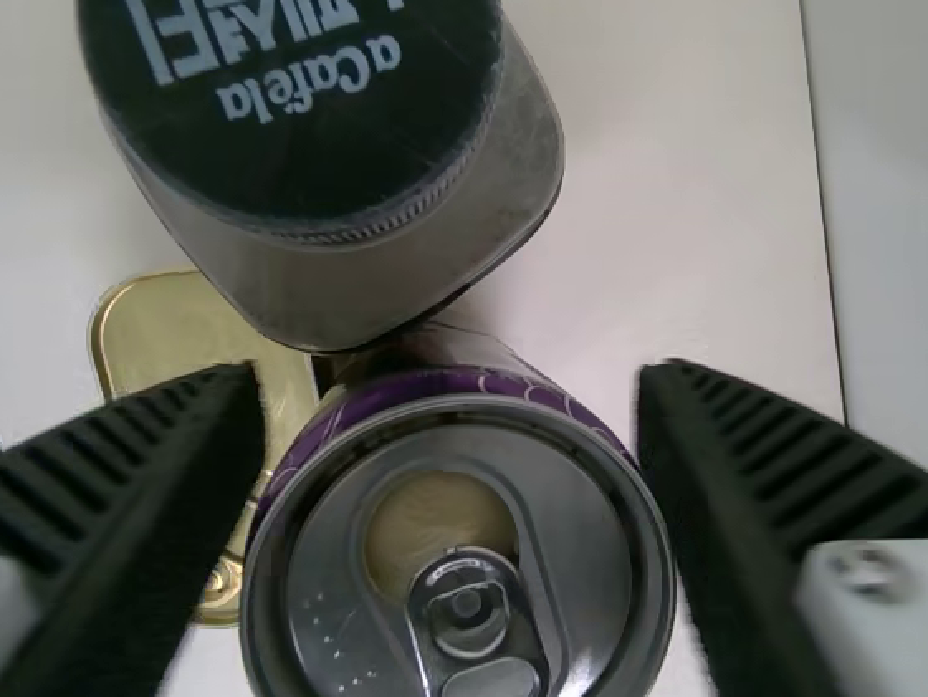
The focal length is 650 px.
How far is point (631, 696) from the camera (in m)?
0.086
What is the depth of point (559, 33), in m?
0.224
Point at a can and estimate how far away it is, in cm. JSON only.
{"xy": [460, 562], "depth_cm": 8.2}
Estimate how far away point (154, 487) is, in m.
0.079
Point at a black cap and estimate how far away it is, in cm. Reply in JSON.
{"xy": [303, 85], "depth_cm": 6.0}
